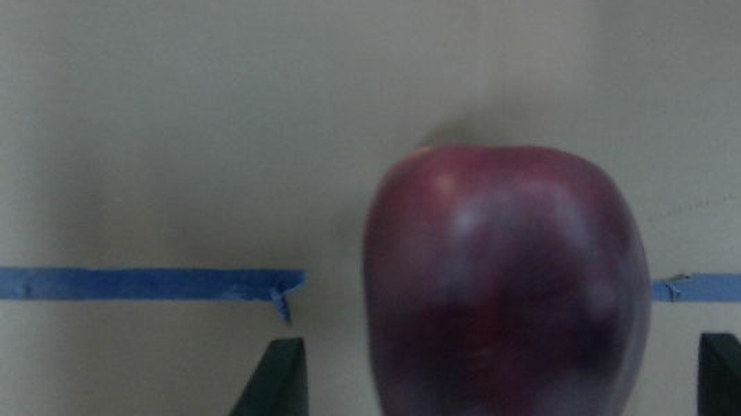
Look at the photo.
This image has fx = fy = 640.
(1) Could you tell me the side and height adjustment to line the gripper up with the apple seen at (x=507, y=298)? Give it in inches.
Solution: 0.1 inches right / 0.3 inches up
